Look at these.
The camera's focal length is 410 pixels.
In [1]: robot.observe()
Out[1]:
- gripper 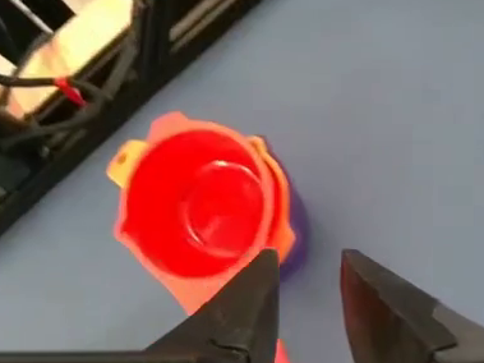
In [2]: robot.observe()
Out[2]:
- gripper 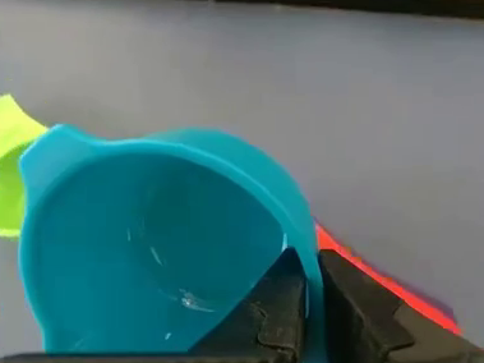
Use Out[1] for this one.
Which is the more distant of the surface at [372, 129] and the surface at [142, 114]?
The surface at [142, 114].
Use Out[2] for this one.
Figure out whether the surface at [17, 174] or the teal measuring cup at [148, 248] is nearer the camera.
The teal measuring cup at [148, 248] is nearer.
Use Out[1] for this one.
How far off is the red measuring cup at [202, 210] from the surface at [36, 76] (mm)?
Approximately 300 mm.
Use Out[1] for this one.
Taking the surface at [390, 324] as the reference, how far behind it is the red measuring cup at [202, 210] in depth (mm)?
It's 155 mm farther away.
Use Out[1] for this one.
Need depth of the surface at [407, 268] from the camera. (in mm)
About 217 mm from the camera.
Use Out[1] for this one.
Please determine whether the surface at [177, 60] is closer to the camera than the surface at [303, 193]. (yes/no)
no
